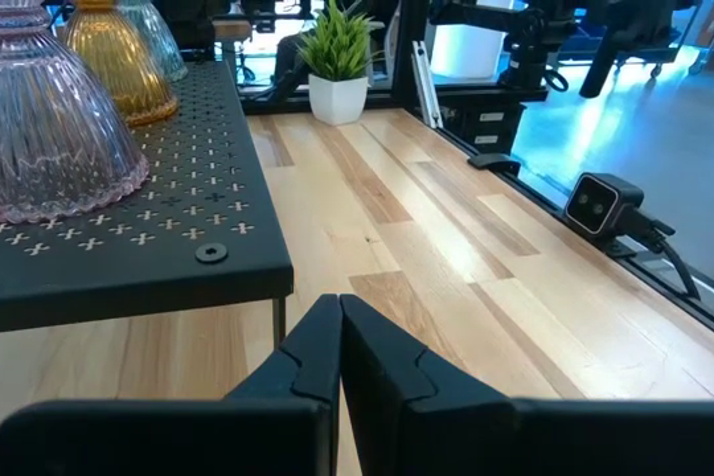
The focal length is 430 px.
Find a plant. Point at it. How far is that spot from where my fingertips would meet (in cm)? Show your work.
Where the fingertips would meet: at (341, 317), depth ≈ 11.0 cm
Plant: at (335, 45), depth ≈ 66.9 cm
Forward = object depth - fingertip depth = 66.9 - 11.0 = 55.9 cm
Right of the fingertips ≈ 4.2 cm
Down from the fingertips ≈ -32.8 cm
Straight-line distance = √(forward² + right² + down²) = √(55.9² + 4.2² + (-32.8)²) = 64.9 cm
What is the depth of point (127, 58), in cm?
28.7
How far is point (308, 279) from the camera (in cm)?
38.1
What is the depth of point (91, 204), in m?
0.187
